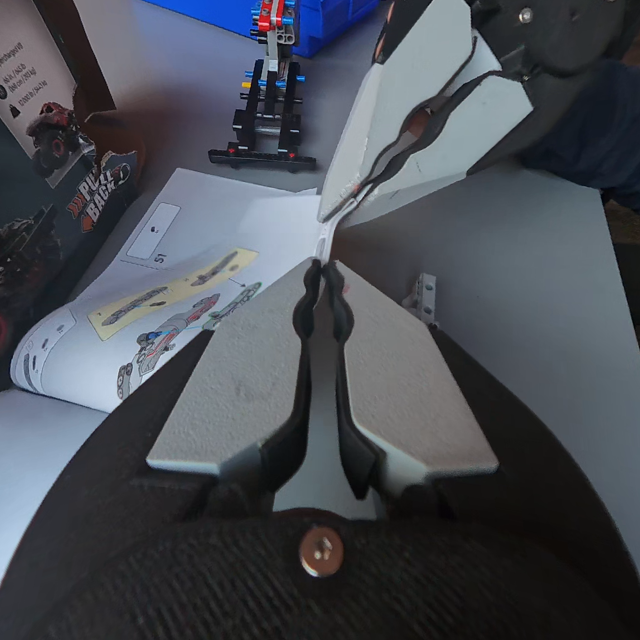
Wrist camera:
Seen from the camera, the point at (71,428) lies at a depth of 18 centimetres.
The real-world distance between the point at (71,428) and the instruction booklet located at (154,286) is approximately 9 centimetres.
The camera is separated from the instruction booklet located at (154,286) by 23 centimetres.
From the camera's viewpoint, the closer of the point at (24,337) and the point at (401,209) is the point at (24,337).
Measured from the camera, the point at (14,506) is 17 centimetres away.
